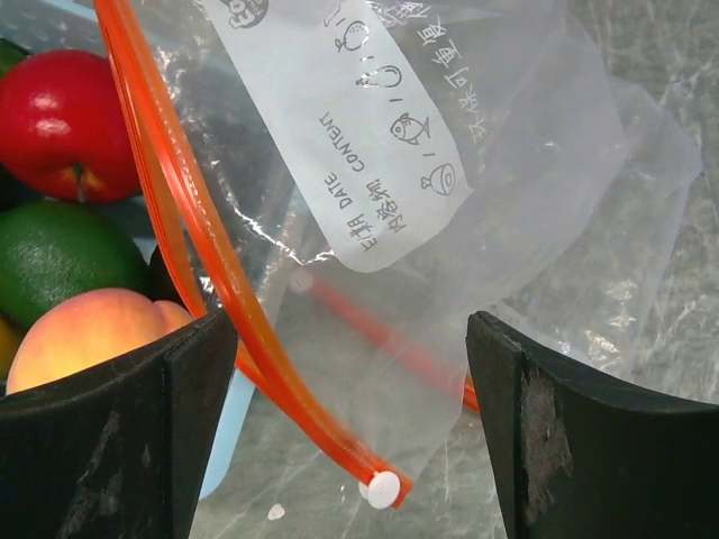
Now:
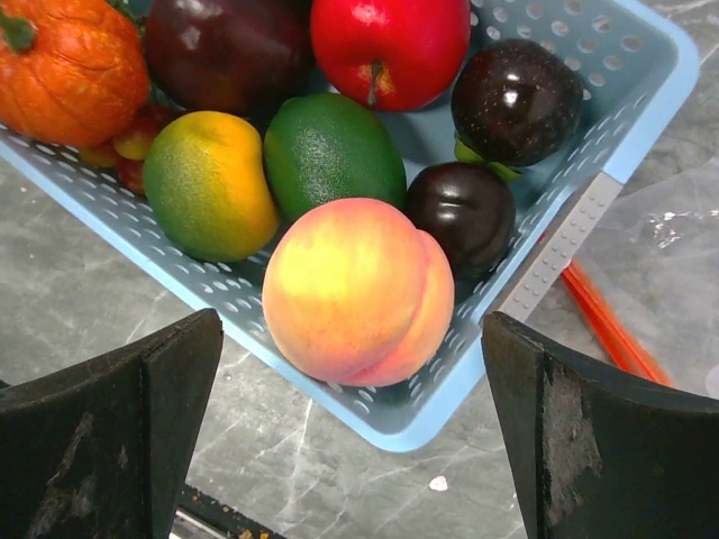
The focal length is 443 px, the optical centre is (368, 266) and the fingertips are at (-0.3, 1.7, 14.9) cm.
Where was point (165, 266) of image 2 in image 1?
out of view
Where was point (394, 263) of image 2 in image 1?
[129, 339]
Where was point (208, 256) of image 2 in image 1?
out of view
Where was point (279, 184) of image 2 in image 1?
[4, 303]
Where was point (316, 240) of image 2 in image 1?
[45, 345]
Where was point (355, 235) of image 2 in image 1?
[83, 327]
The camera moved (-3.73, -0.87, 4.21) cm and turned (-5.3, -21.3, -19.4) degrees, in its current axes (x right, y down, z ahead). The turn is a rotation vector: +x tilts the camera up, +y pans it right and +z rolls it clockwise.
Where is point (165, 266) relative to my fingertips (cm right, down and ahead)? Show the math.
Match in image 1: out of view, so can't triangulate
Estimated depth ~ 19.4 cm
Right of the camera = (x - centre x) * depth / focal length = (165 - 368) * 19.4 / 443 = -8.9 cm
Down from the camera = (y - centre y) * depth / focal length = (266 - 266) * 19.4 / 443 = 0.0 cm
From the fingertips = (right, down, depth) - fingertips = (-8.9, 0.0, 19.4) - (-0.3, 1.7, 14.9) = (-8.6, -1.7, 4.5) cm
Between the fingers? no
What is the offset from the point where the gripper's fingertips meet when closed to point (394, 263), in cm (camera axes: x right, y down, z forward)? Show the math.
Match in image 1: (129, 339)
Lens distortion: small
Corrected for the turn = (129, 339) rotated by (5.3, 21.3, 19.4) degrees = (309, 244)
Parallax in x = 309 - 394 = -85 px
Pixels from centre = 309 - 368 = -59 px
Depth = (focal length * move right - pixels from centre * move ahead) / parallax = (443 * (-3.73) - (-59) * 4.21) / (-85) = (-1652.39 - (-248.39)) / (-85) = -1404 / (-85) = 16.5 cm
Right of the camera = (x - centre x) * depth / focal length = (394 - 368) * 16.5 / 443 = 1.0 cm
Down from the camera = (y - centre y) * depth / focal length = (263 - 266) * 16.5 / 443 = -0.1 cm
From the fingertips = (right, down, depth) - fingertips = (1.0, -0.1, 16.5) - (-0.3, 1.7, 14.9) = (1.3, -1.8, 1.6) cm
Between the fingers? no
